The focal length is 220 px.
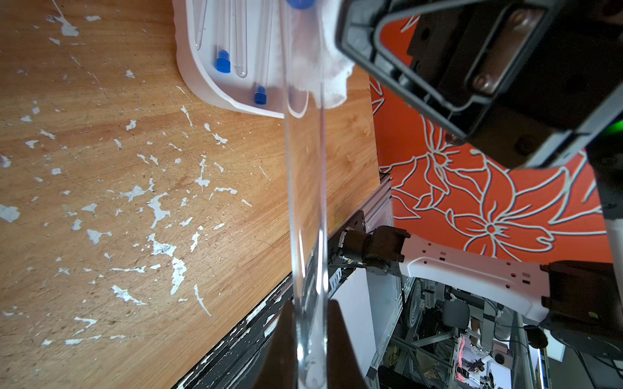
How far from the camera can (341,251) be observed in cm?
50.0

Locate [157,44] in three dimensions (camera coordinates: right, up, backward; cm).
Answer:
(-16.2, 13.8, -22.3)

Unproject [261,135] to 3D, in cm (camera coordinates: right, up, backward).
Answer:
(-8.1, 7.3, -32.6)

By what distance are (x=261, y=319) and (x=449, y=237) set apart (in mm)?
612

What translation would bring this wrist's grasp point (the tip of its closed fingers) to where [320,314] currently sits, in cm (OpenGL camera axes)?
(0.2, -0.4, -0.5)

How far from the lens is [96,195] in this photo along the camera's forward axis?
0.639 feet

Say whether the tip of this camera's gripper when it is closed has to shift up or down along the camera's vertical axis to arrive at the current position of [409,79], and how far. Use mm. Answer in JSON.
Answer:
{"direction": "up", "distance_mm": 96}

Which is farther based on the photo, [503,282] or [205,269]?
[503,282]

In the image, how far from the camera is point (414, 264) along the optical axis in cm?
40.8

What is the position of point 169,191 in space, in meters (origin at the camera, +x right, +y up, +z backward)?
(-0.159, -0.003, -0.239)

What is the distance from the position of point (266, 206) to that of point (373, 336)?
2.015ft

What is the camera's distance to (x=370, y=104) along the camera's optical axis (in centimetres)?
59.3

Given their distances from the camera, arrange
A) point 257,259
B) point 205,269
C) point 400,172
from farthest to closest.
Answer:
point 400,172 > point 257,259 > point 205,269

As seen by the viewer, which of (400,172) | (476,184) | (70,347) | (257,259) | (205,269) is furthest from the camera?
(400,172)

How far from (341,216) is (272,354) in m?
0.453

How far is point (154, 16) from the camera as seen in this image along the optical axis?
0.219 m

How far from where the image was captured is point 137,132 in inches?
8.45

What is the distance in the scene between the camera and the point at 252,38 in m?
0.301

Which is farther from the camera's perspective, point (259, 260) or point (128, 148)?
point (259, 260)

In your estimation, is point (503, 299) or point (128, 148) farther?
point (503, 299)

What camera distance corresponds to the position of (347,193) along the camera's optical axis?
1.726ft

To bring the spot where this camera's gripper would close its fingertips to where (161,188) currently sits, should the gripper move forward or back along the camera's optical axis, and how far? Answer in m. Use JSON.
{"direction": "forward", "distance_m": 0.137}

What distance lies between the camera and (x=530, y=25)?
0.282 ft

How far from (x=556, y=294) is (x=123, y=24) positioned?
0.606 m

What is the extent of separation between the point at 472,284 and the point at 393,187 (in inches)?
15.97

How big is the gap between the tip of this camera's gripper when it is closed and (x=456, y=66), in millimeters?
127

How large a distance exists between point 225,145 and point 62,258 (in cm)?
17.6
